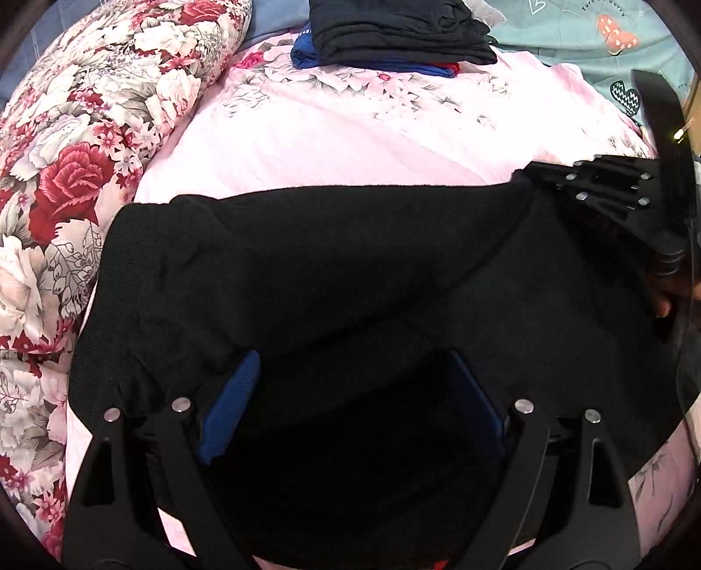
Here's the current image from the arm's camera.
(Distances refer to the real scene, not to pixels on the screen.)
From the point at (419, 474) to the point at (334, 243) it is 4.4 inches.
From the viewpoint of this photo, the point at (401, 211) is 5.0 inches away.
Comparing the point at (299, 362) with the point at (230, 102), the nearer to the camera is the point at (299, 362).
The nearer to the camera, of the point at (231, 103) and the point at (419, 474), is the point at (419, 474).
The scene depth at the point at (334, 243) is 4.6 inches.
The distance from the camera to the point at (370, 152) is 7.3 inches.
